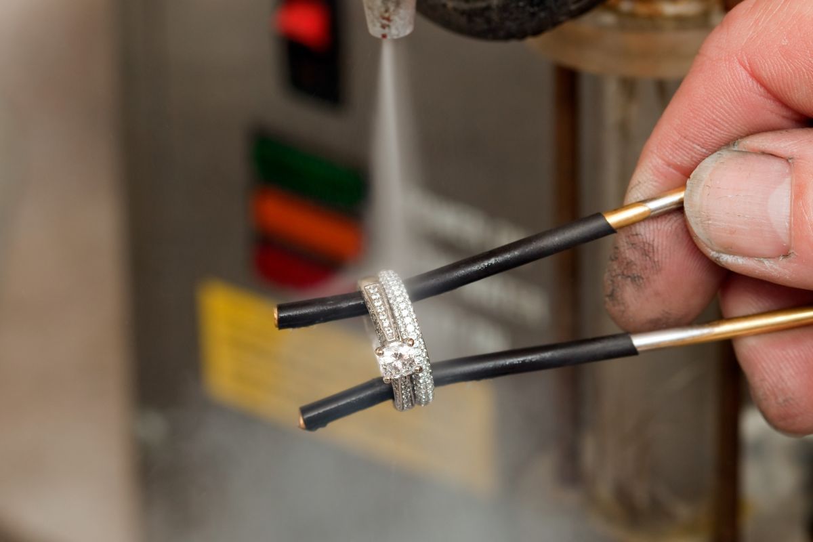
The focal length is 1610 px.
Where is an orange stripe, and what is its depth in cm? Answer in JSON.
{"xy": [306, 224], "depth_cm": 37.4}
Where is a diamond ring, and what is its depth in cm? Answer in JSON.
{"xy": [398, 341], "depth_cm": 24.4}
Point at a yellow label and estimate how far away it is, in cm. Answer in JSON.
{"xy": [332, 370], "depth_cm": 38.7}
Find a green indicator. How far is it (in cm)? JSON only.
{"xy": [308, 175], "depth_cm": 36.6}
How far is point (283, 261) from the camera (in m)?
0.381
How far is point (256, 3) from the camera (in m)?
0.355
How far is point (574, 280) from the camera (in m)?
0.320
